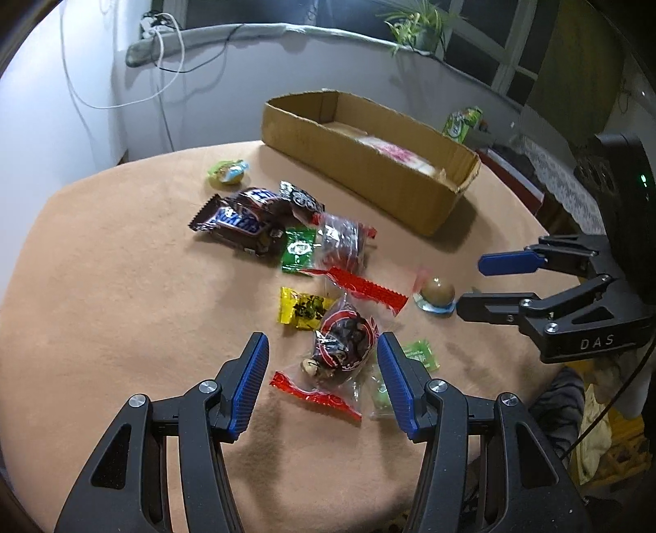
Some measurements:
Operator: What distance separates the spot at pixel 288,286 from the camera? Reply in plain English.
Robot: It's 18.1cm away.
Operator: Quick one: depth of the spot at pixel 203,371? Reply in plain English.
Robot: 13.3cm, roughly.
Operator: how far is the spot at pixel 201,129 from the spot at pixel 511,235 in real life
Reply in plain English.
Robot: Approximately 77.0cm.
